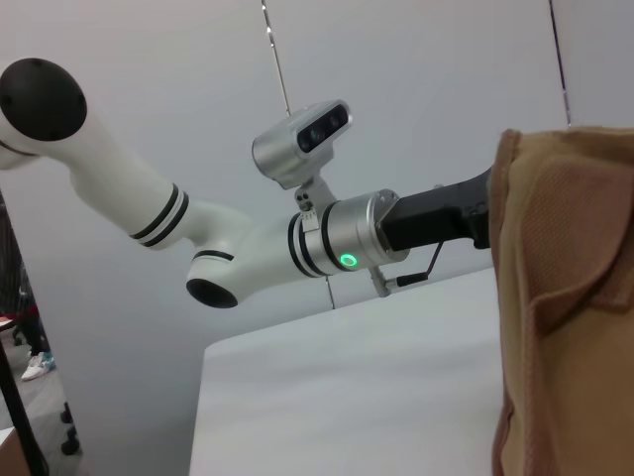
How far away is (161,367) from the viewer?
2.813 feet

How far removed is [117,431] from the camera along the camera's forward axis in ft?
2.823

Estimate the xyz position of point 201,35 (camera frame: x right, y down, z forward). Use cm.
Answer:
(-16.2, -27.1, 80.3)

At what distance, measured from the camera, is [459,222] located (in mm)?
459

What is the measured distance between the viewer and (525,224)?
0.260 meters

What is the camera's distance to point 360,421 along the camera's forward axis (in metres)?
0.522

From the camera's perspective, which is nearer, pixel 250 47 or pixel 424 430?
pixel 424 430

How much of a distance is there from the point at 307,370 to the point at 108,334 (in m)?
0.334

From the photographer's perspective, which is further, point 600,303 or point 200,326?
point 200,326

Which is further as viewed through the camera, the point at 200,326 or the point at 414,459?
the point at 200,326

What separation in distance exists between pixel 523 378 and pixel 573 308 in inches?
1.41

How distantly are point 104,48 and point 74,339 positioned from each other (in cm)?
39.5

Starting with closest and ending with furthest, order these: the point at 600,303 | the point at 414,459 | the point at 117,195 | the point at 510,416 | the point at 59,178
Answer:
the point at 600,303, the point at 510,416, the point at 414,459, the point at 117,195, the point at 59,178

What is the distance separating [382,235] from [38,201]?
0.533 metres

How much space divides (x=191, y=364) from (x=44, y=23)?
1.617 feet

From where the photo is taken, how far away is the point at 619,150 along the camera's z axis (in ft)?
0.864

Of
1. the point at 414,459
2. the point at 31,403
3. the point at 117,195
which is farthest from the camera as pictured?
the point at 31,403

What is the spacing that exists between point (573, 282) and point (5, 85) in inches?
16.40

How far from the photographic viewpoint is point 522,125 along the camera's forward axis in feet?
2.906

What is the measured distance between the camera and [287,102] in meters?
0.831

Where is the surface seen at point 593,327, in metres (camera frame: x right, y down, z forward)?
(0.113, 0.037, 0.252)

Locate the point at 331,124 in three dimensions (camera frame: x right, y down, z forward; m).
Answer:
(0.006, -0.095, 0.496)

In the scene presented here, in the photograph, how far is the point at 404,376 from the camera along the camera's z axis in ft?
1.939
